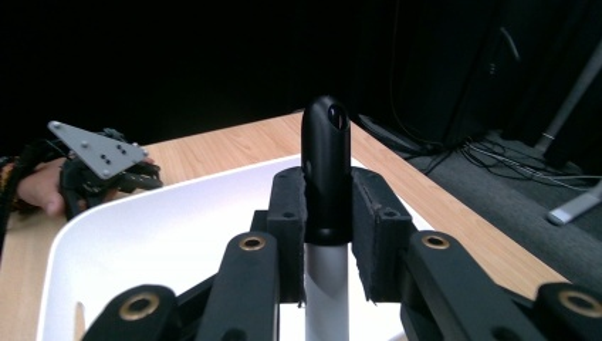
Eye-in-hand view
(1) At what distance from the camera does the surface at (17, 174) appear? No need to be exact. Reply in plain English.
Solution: From the lens, the surface at (17, 174) is about 36 centimeters away.
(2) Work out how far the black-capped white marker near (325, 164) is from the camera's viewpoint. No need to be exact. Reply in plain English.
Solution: The black-capped white marker near (325, 164) sits 10 centimeters from the camera.
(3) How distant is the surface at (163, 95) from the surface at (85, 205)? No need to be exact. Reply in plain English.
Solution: The distance from the surface at (85, 205) to the surface at (163, 95) is 94 centimeters.
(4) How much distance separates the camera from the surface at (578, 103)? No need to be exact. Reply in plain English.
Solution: From where the picture was taken, the surface at (578, 103) is about 160 centimeters away.
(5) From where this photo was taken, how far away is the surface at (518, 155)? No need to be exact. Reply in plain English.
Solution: From the lens, the surface at (518, 155) is about 181 centimeters away.
